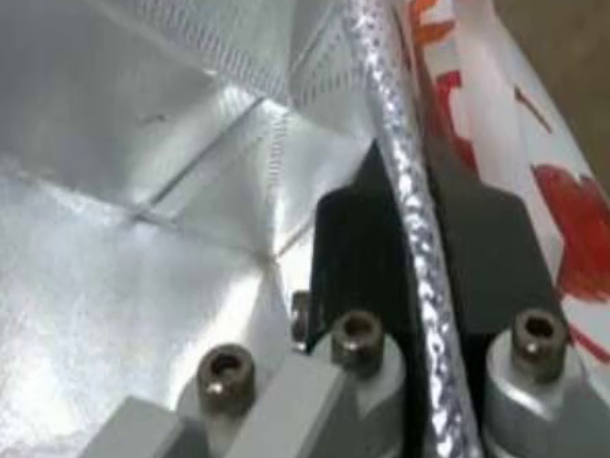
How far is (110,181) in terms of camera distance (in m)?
0.285

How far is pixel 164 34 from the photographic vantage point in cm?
24.9

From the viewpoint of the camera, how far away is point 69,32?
0.803ft

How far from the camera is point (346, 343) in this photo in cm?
9.4

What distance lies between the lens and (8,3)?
235 mm

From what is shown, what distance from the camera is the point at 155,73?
260 mm

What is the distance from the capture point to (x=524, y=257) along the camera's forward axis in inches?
4.13

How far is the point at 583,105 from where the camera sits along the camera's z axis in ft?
3.822

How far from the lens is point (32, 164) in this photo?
278mm
